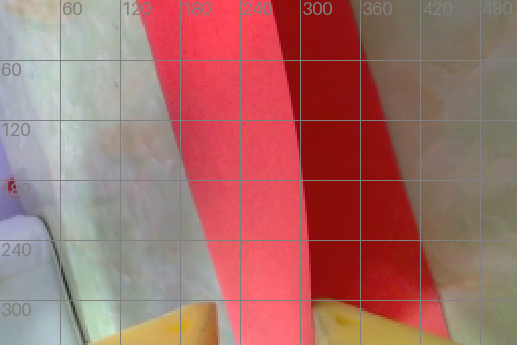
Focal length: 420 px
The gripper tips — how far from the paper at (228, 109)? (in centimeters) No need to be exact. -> I estimate 7 centimetres.
